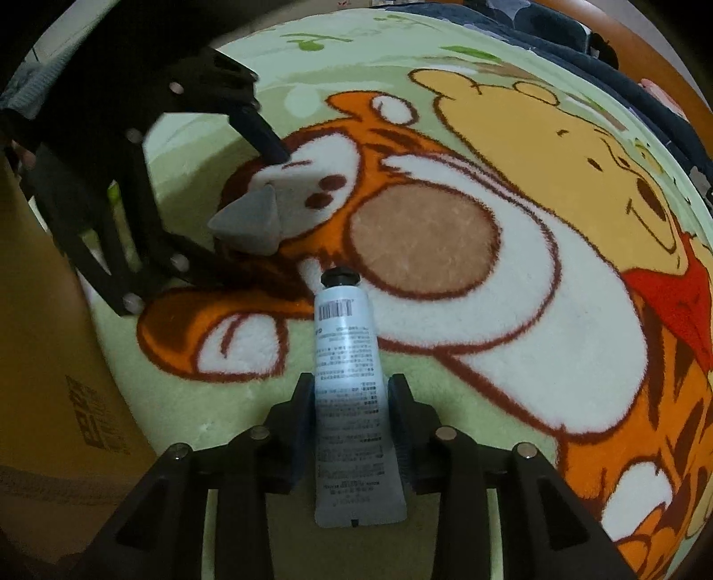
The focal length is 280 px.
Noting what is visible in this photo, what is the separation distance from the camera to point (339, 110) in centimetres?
17.9

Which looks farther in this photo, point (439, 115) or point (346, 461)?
point (439, 115)

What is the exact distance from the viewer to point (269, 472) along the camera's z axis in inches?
2.40

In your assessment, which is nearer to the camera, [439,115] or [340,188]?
[340,188]

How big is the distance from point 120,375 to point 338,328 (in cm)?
12.9

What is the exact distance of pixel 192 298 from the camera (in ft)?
0.405

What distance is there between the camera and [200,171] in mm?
165

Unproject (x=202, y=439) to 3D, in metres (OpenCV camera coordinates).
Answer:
(-0.064, 0.056, 0.096)

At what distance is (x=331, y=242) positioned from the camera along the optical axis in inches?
5.21

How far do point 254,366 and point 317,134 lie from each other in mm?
160

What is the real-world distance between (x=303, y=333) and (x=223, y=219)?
0.072 meters

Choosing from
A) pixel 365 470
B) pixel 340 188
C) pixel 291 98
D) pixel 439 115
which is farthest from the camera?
pixel 291 98

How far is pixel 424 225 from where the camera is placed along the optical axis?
13.1 cm

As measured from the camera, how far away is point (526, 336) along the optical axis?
0.341 feet

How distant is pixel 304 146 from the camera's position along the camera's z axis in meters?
0.163

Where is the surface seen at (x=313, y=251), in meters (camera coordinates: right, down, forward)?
(-0.018, -0.028, 0.131)

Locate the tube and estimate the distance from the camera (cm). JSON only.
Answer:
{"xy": [348, 384], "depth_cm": 9.5}

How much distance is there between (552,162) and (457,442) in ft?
0.693
